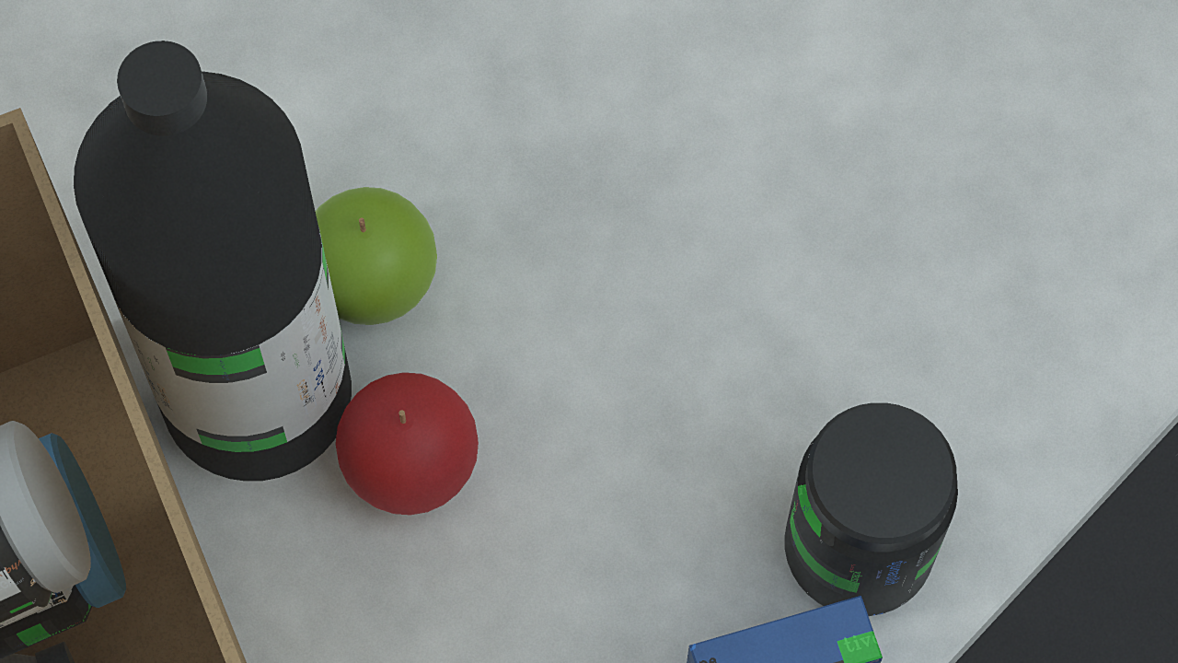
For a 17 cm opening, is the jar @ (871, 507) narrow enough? yes
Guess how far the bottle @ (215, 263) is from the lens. 101.0 cm
